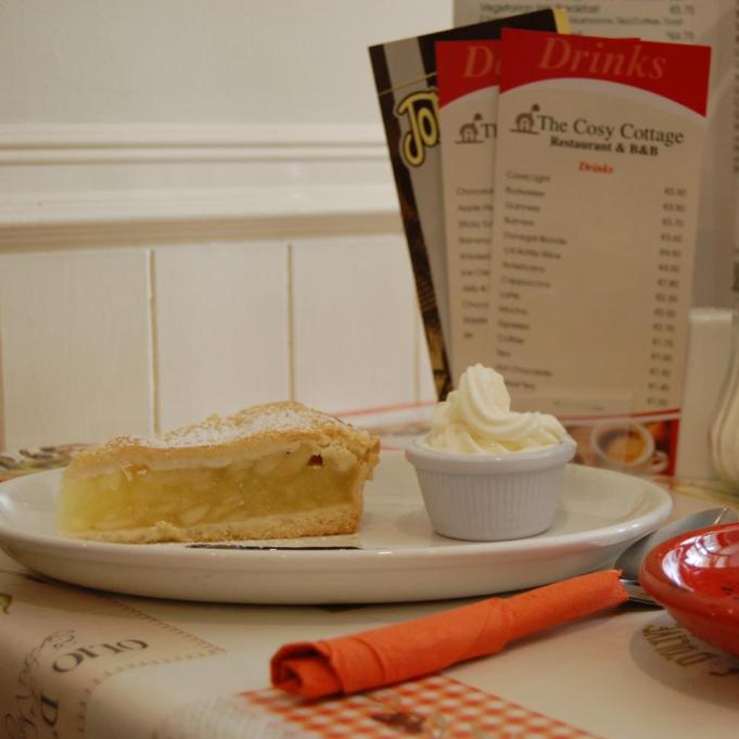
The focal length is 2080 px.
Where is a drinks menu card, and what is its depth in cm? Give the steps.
Position in the image: (597, 232)
Endpoints: (597, 39), (597, 453)
Size in pixels = 453 - 39 = 414 px
Actual size ≈ 19.3 cm
Depth = focal length · actual size / size in pixels = 2080 · 19.3 / 414 = 97.0 cm
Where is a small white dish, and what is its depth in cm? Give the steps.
Position in the image: (491, 492)
Endpoints: (421, 492), (559, 489)
Size in pixels = √((559 - 421)² + (492 - 489)²) = 138 px
Actual size ≈ 5.4 cm
Depth = focal length · actual size / size in pixels = 2080 · 5.4 / 138 = 81.4 cm
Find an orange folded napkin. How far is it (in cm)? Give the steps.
Position in the image: (436, 637)
Endpoints: (270, 680), (623, 590)
Size in pixels = √((623 - 270)² + (680 - 590)²) = 364 px
Actual size ≈ 12.0 cm
Depth = focal length · actual size / size in pixels = 2080 · 12.0 / 364 = 68.6 cm
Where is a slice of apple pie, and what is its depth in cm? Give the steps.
Position in the image: (223, 479)
Endpoints: (60, 499), (376, 461)
Size in pixels = √((376 - 60)² + (499 - 461)²) = 318 px
Actual size ≈ 12.3 cm
Depth = focal length · actual size / size in pixels = 2080 · 12.3 / 318 = 80.5 cm
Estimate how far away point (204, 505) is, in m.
0.81
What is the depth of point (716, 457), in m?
0.94
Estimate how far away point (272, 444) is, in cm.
80.8
